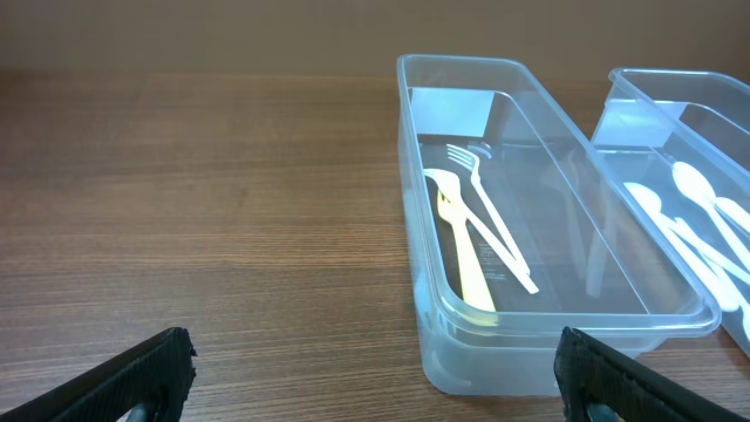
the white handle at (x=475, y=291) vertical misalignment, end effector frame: 10.6 cm down
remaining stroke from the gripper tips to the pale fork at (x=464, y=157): 34.0 cm
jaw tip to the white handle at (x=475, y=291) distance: 20.4 cm
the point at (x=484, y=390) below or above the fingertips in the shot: Below
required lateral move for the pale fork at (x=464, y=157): Right
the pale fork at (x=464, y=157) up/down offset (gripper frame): 6.1 cm down
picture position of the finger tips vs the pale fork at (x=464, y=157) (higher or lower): Lower
